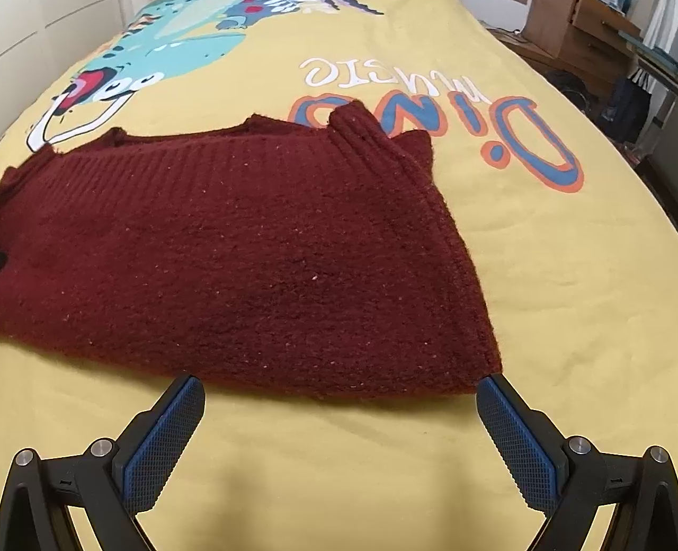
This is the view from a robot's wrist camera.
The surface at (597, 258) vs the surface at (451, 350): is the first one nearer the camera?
Nope
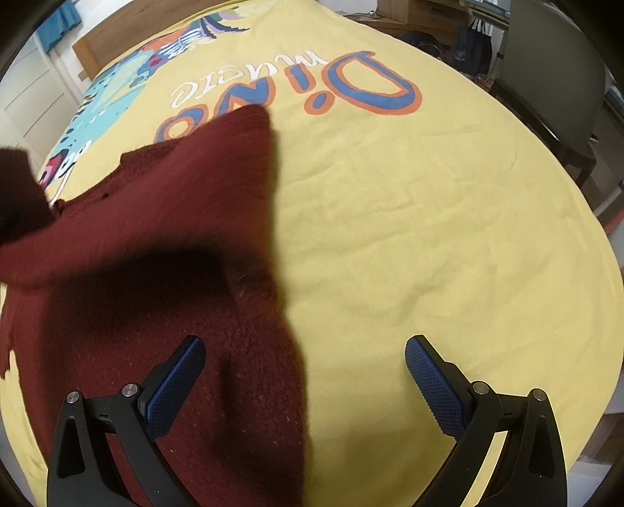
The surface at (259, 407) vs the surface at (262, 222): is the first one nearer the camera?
Yep
